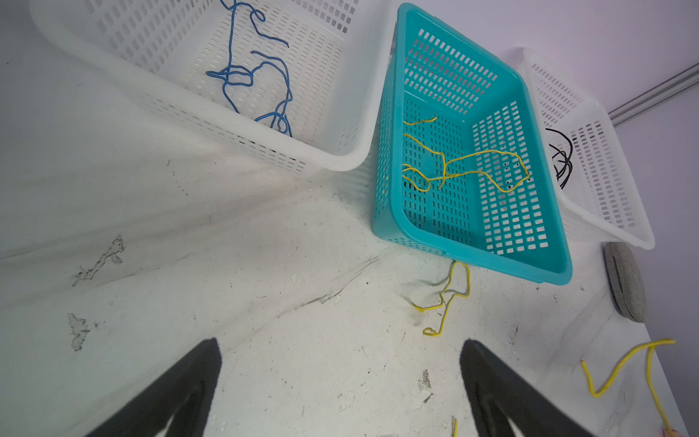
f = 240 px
Of the surface at (478, 295) and the surface at (389, 378), the one in front from the camera's view is the surface at (389, 378).
The surface at (178, 264) lies at roughly 23.7 cm from the camera.
A straight line from the surface at (389, 378) to the surface at (469, 82) would be 46.0 cm long.
Of the surface at (465, 124) and the surface at (322, 101), the camera is closer to the surface at (322, 101).
A straight line from the surface at (465, 124) to the surface at (322, 101) would be 30.3 cm long.
Measured from the camera, the farther of the surface at (74, 378) and the surface at (469, 82) is the surface at (469, 82).
